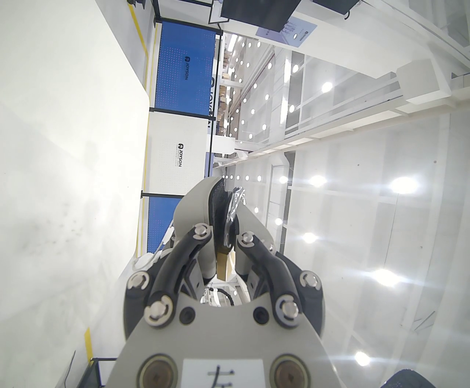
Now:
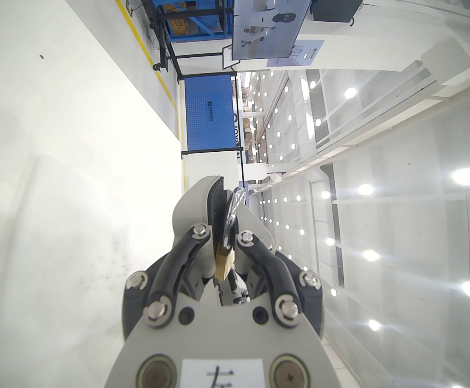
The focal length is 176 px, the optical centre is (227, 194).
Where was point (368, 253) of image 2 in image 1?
[307, 235]
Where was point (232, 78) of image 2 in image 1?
[216, 36]
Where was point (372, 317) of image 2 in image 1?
hidden
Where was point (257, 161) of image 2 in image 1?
[227, 134]
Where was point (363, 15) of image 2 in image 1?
[359, 12]
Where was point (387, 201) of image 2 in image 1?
[332, 194]
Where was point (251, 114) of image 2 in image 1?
[229, 83]
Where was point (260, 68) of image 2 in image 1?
[248, 34]
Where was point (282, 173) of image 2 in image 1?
[249, 152]
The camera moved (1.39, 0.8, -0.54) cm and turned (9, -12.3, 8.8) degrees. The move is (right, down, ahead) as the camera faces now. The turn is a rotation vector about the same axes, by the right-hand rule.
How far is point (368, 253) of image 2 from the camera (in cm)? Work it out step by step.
Same point in image 1: (307, 235)
Lens distortion: too large to triangulate
Depth: about 361.4 cm
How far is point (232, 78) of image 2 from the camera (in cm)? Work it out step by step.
Same point in image 1: (216, 36)
Lens distortion: too large to triangulate
Depth: about 324.3 cm
